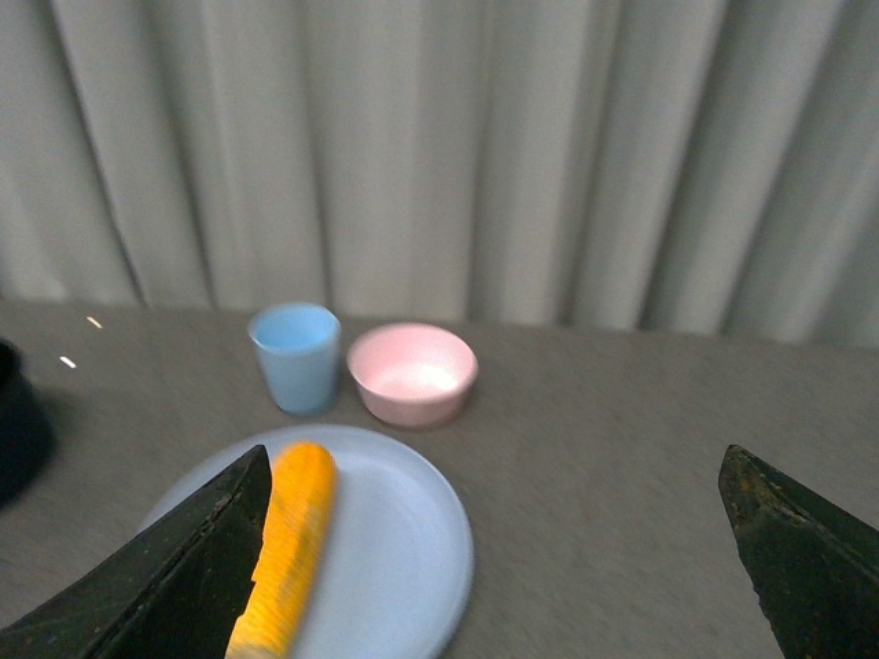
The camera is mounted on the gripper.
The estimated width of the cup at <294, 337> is 0.069 m.
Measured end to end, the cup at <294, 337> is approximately 0.105 m.
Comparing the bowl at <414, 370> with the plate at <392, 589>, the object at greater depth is the bowl.
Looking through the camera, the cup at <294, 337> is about 0.537 m away.
